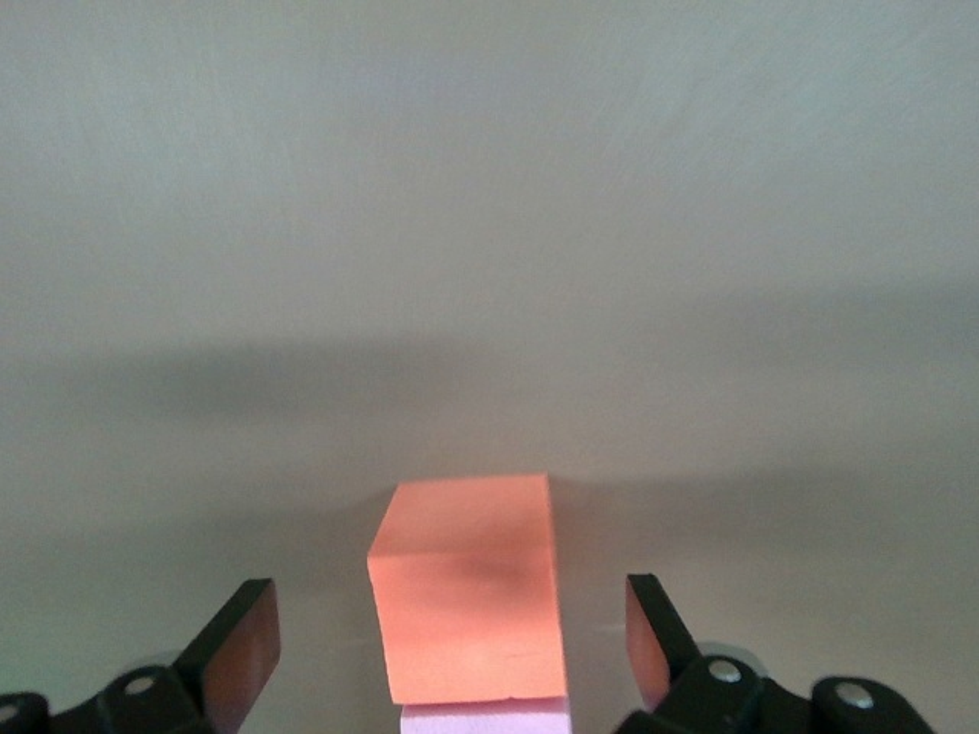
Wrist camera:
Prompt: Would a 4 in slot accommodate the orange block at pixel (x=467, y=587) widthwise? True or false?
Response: True

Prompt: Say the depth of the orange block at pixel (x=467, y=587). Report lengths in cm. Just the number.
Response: 19.3

